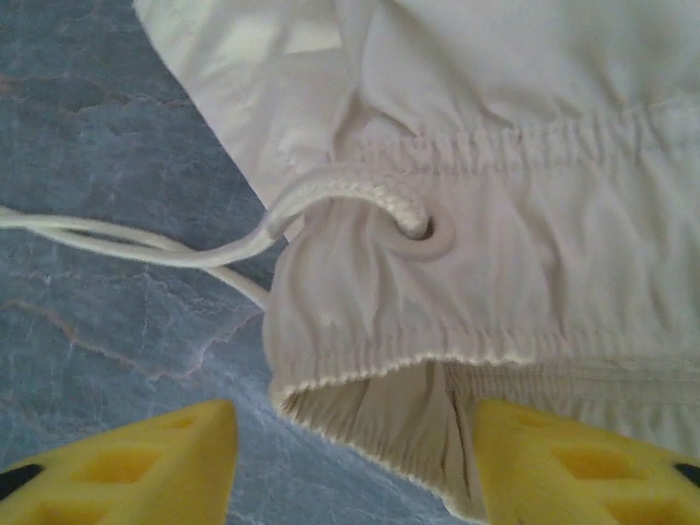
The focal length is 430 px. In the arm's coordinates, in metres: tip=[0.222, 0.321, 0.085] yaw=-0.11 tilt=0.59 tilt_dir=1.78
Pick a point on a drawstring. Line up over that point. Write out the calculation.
Drawstring: pixel (111, 234)
Going straight down, the gripper lands at: (392, 372)
Error right in the picture ≈ -0.121 m
Error up in the picture ≈ 0.055 m
Picture right, in the arm's axes = (cos(yaw), sin(yaw)) = (cos(-0.11), sin(-0.11)) = (0.994, -0.110)
Picture up, in the arm's axes = (-sin(yaw), cos(yaw)) = (0.110, 0.994)
Move = error right × picture right + error up × picture up = -0.121 × (0.994, -0.110) + 0.055 × (0.110, 0.994) = (-0.114, 0.068) m
New position = tip + move = (0.222, 0.321) + (-0.114, 0.068) = (0.108, 0.389) m
Length of the move = √((-0.114)² + 0.068²) = 0.133 m
Lined up before the move (within 0.02 m)? 0.133 ≥ 0.02, so no
